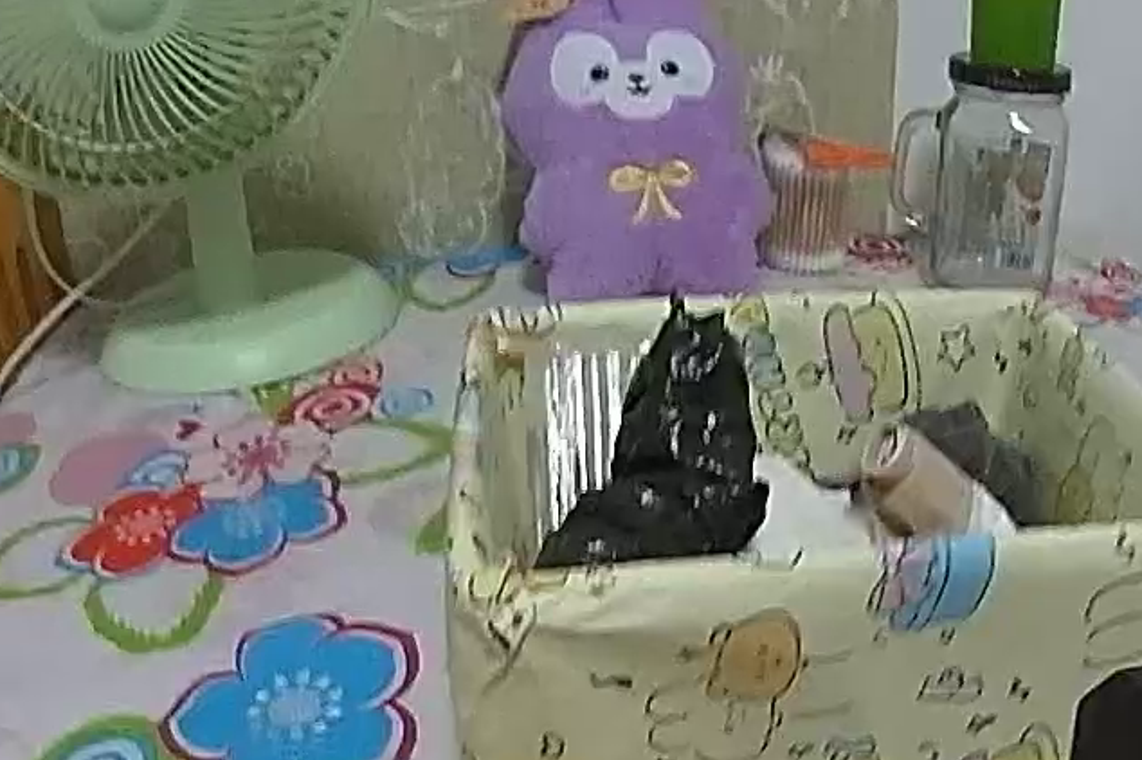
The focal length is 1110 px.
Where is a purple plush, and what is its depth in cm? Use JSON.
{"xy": [624, 101], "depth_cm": 56.9}
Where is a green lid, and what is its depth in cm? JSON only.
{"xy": [1013, 20], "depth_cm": 54.7}
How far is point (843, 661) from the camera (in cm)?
23.6
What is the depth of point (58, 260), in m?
0.629
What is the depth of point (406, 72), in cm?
63.6
